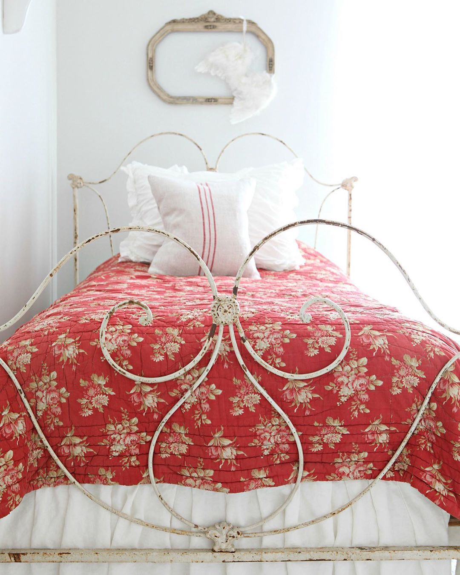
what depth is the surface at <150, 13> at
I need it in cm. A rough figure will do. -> Around 424 centimetres.
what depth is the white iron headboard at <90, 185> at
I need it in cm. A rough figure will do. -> Around 432 centimetres.
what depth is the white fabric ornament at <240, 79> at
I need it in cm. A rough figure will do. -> Around 424 centimetres.
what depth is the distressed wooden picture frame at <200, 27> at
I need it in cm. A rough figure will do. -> Around 422 centimetres.
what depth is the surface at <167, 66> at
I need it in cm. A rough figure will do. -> Around 426 centimetres.
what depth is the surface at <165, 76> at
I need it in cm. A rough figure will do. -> Around 426 centimetres.
